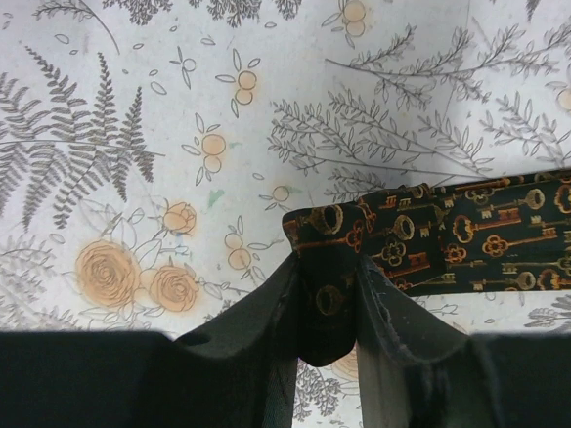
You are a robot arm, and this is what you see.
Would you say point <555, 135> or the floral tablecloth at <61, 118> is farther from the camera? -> The floral tablecloth at <61, 118>
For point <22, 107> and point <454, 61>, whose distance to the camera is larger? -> Point <22, 107>
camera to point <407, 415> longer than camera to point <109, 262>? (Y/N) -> N
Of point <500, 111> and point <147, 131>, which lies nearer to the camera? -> Point <500, 111>
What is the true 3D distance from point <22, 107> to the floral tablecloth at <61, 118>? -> 24 millimetres
